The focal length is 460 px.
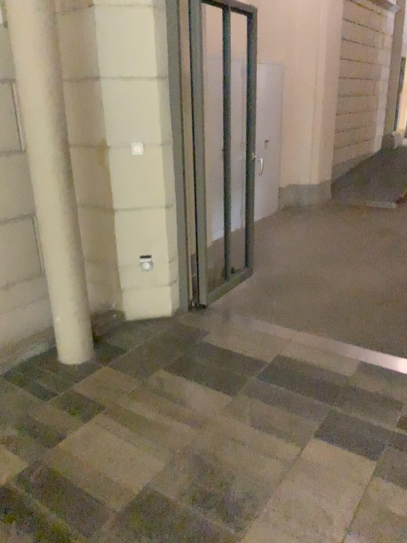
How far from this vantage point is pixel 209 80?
4.40 meters

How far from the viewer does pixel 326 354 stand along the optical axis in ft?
9.18

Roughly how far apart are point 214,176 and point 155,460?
8.36ft

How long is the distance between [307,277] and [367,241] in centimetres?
127

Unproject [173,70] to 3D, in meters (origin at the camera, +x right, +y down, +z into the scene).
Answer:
(-0.19, -1.26, 2.88)

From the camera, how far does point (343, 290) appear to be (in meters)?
3.73

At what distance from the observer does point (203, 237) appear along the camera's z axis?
12.0ft

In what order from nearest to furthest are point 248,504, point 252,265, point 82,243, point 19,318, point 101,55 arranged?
point 248,504 → point 101,55 → point 19,318 → point 82,243 → point 252,265

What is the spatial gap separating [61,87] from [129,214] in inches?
35.1

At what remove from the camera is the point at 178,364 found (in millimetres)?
2740

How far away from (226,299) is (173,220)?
850 mm

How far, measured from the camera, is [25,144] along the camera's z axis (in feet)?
8.24

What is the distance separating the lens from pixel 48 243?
2.51 metres

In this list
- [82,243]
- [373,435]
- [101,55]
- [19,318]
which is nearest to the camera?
[373,435]

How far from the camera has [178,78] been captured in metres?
2.91

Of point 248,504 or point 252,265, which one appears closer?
point 248,504

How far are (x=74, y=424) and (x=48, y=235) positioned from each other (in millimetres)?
1004

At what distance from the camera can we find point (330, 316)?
3309 millimetres

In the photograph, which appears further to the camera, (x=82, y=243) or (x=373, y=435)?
(x=82, y=243)

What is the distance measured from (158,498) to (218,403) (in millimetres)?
655

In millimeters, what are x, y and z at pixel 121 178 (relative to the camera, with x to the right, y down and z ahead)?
(-537, -590, 2930)

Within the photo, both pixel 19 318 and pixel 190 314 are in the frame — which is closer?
pixel 19 318

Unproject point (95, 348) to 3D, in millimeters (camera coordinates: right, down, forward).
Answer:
(-702, 502, 2934)
